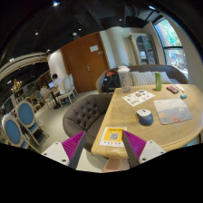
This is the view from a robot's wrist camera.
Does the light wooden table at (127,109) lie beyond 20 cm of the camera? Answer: yes
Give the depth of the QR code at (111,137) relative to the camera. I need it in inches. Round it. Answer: The depth is 12 in.
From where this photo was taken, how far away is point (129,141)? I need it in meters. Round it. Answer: Roughly 0.11 m from the viewpoint.
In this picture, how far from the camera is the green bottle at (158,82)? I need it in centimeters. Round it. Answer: Maybe 50 cm.
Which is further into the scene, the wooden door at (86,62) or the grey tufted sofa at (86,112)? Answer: The wooden door is the more distant one.
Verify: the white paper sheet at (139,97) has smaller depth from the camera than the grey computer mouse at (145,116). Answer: no
